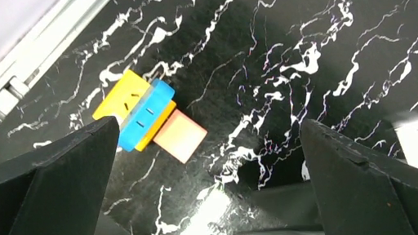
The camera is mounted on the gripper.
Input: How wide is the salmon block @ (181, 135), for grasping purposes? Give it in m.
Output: About 0.04 m, judging by the image.
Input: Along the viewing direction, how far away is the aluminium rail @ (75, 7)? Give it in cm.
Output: 37 cm or so.
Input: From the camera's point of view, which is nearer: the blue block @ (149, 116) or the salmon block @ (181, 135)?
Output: That's the blue block.
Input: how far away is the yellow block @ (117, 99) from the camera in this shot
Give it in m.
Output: Close to 0.31 m.
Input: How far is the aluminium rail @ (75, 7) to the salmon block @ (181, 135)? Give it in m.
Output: Looks like 0.20 m.
